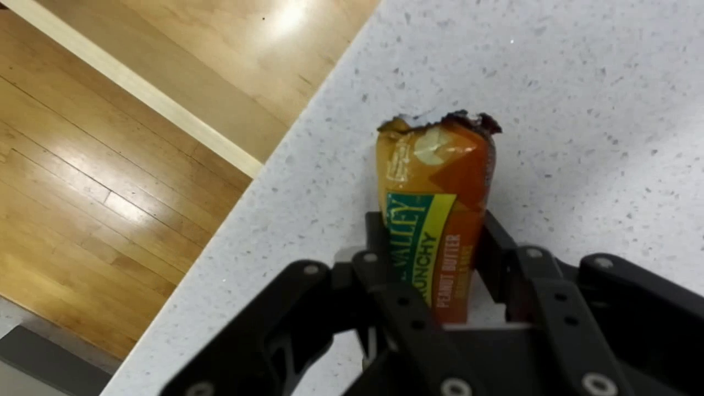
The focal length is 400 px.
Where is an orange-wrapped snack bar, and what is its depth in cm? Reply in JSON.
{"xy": [436, 157], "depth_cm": 13.4}
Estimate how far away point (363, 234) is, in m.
0.192
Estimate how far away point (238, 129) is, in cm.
26.4
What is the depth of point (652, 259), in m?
0.190
